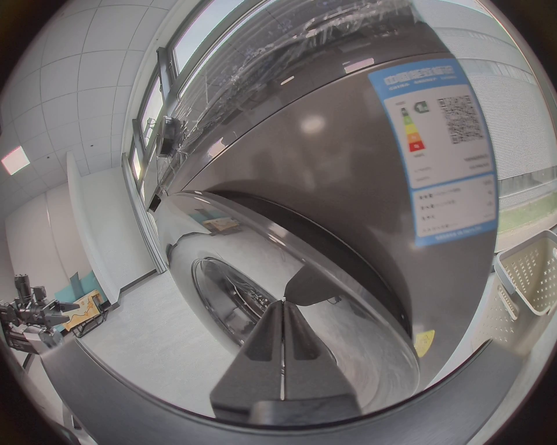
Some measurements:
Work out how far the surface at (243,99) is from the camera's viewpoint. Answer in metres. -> 0.094 m.
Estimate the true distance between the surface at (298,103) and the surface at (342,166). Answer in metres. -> 0.050 m.
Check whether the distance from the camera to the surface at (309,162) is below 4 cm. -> No.
